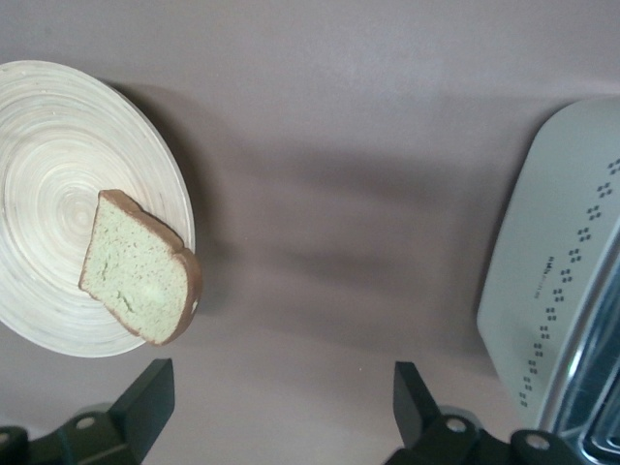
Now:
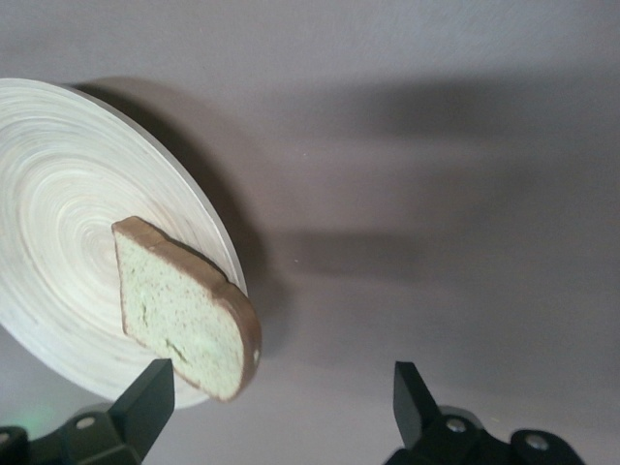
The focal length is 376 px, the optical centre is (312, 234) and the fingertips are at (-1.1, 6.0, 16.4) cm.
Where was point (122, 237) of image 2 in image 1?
[106, 202]
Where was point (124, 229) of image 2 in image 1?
[109, 195]
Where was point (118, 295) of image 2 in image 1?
[82, 252]
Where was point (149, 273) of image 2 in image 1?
[121, 233]
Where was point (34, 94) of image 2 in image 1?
[69, 78]
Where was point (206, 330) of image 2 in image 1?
[159, 281]
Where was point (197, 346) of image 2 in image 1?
[146, 296]
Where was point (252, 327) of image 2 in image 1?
[197, 280]
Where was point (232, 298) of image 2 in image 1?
[187, 255]
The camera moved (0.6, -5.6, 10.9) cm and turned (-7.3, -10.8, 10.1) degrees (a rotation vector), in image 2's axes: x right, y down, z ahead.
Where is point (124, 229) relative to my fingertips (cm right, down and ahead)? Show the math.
Same point in image 1: (109, 195)
Lens distortion: small
Without the rotation = (109, 195) rotated by (7.3, 10.8, -10.1) degrees = (183, 179)
Shift in x = 183 - 124 = 59 px
Pixels from centre = 183 - 312 = -129 px
Depth = (focal length * move right - pixels from centre * move ahead) / shift = (376 * 0.6 - (-129) * 10.9) / 59 = (225.6 - (-1406.1)) / 59 = 1631.7 / 59 = 27.7 cm
Right of the camera = (x - centre x) * depth / focal length = (124 - 312) * 27.7 / 376 = -13.8 cm
Down from the camera = (y - centre y) * depth / focal length = (229 - 234) * 27.7 / 376 = -0.4 cm
Offset = (right, down, depth) - fingertips = (-13.8, -0.4, 27.7) - (-1.1, 6.0, 16.4) = (-12.7, -6.4, 11.3) cm
Would closing now pinch that exact spot? no
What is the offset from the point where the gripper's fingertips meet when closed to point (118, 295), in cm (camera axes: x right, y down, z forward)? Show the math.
Same point in image 1: (82, 252)
Lens distortion: small
Without the rotation = (82, 252) rotated by (7.3, 10.8, -10.1) degrees = (173, 235)
Shift in y = 235 - 295 = -60 px
Pixels from centre = 235 - 234 = 1 px
Depth = (focal length * move down - pixels from centre * move ahead) / shift = (376 * (-5.6) - 1 * 10.9) / (-60) = (-2105.6 - 10.9) / (-60) = -2116.5 / (-60) = 35.3 cm
Right of the camera ~ -18.4 cm
Down from the camera ~ 5.9 cm
Offset = (right, down, depth) - fingertips = (-18.4, 5.9, 35.3) - (-1.1, 6.0, 16.4) = (-17.3, -0.1, 18.9) cm
Would closing now pinch that exact spot? no
